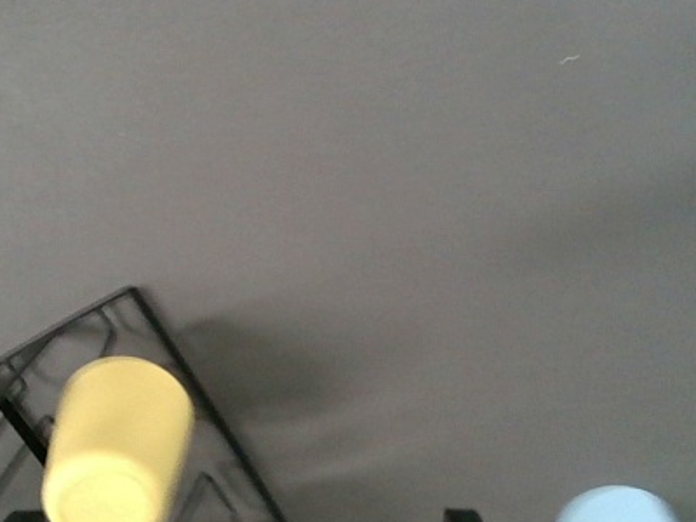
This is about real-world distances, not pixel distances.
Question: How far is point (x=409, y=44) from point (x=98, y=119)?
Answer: about 0.188 m

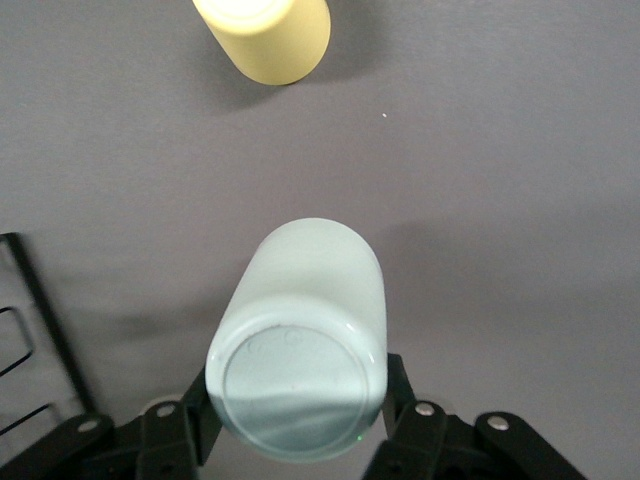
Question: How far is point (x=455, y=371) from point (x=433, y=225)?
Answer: about 0.121 m

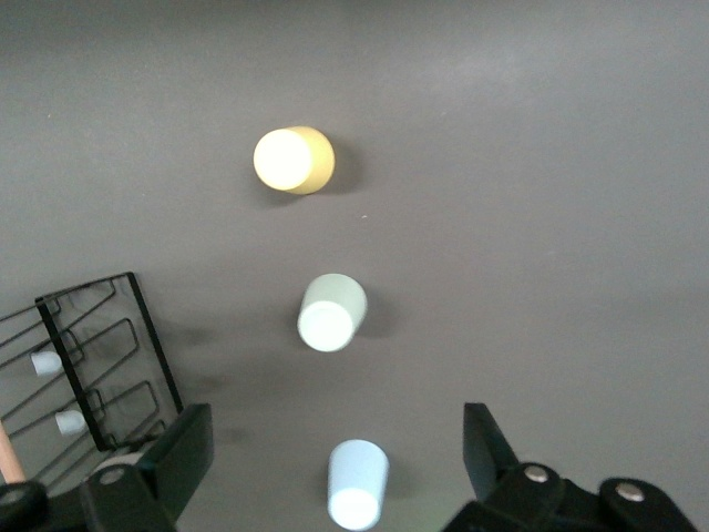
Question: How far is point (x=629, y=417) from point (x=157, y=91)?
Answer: about 0.693 m

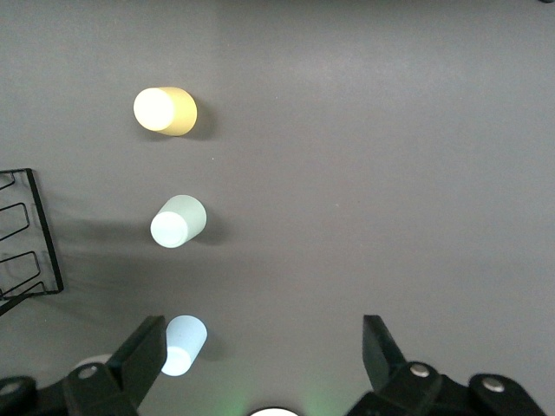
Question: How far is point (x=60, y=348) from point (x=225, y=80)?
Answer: about 0.590 m

